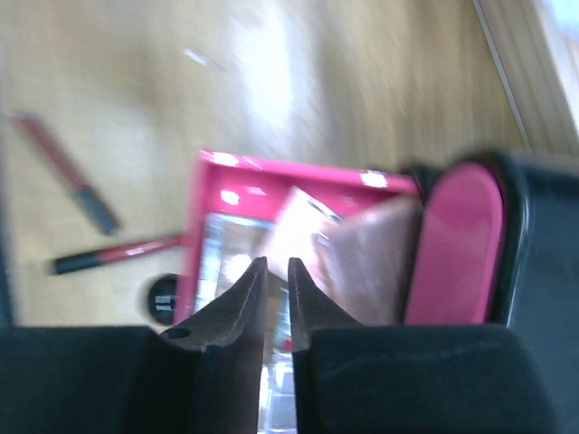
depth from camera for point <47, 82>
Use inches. It's roughly 10.2 in from the lens.
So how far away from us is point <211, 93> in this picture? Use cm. Somewhere near 27.6 cm.
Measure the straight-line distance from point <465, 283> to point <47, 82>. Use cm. It comes to 30.3 cm.
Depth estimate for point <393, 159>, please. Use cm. It's about 30.0 cm away.
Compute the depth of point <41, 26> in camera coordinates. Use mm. The camera is 256 mm from point <41, 26>.
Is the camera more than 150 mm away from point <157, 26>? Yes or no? yes
